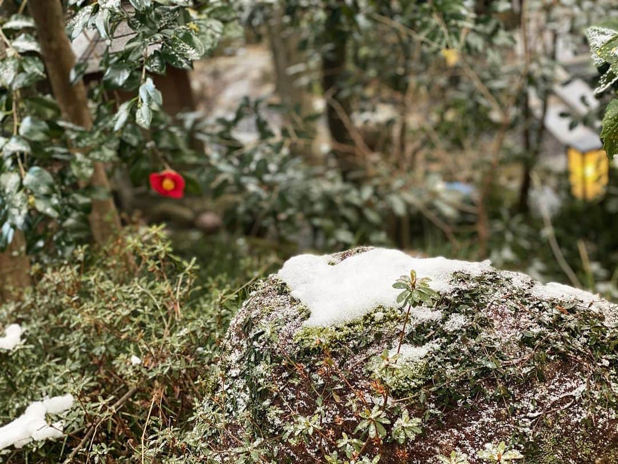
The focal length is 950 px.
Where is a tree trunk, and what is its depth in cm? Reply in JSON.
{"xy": [337, 87], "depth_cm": 396.1}
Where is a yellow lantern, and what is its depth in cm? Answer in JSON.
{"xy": [587, 172], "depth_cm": 423.6}
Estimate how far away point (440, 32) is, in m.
2.60
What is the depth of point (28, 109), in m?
2.45
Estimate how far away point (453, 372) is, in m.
1.85
